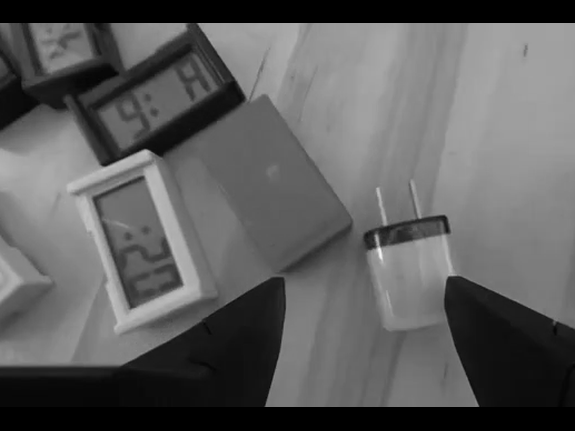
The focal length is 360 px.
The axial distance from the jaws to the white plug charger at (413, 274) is 9mm.
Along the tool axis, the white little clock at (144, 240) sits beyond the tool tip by 29mm.
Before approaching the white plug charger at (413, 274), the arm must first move 15mm right and 1mm up.
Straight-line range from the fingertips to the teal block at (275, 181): 55mm.
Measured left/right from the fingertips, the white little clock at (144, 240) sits 82mm left.
